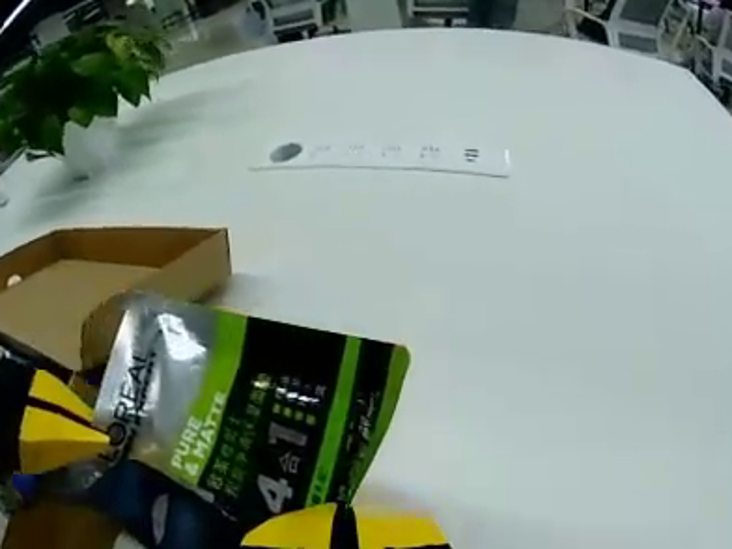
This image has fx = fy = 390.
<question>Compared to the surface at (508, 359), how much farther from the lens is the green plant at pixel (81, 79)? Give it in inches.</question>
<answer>9.2 inches</answer>
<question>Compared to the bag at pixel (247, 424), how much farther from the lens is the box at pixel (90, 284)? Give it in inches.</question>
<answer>6.6 inches</answer>
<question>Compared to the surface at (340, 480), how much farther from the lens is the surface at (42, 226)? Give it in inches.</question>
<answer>16.6 inches</answer>
